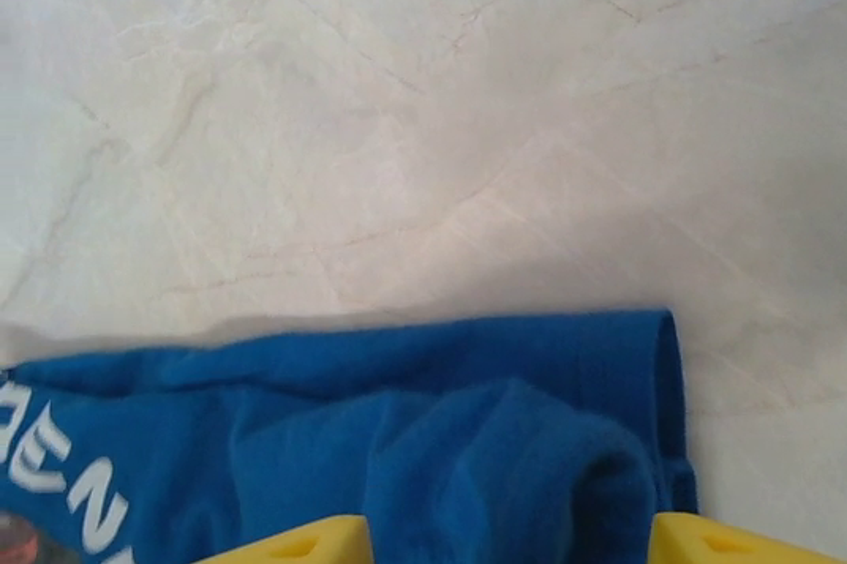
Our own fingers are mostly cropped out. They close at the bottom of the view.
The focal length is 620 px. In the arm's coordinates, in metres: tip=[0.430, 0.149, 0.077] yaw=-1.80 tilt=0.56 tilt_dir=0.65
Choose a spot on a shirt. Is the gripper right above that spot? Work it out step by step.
Shirt: pixel (474, 406)
Spot straight below the gripper: (588, 464)
Gap right in the image ≈ -0.031 m
Gap up in the image ≈ 0.007 m
Image right, in the arm's axes = (cos(yaw), sin(yaw)) = (cos(-1.80), sin(-1.80)) = (-0.227, -0.974)
Image up, in the arm's axes = (-sin(yaw), cos(yaw)) = (0.974, -0.227)
Move = gap right * image right + gap up * image up = -0.031 * (-0.227, -0.974) + 0.007 * (0.974, -0.227) = (0.014, 0.029) m
New position = tip + move = (0.430, 0.149) + (0.014, 0.029) = (0.444, 0.178) m
Length of the move = sqrt(0.014^2 + 0.029^2) = 0.032 m
Lined up (within 0.02 m)? 0.032 >= 0.02, so no
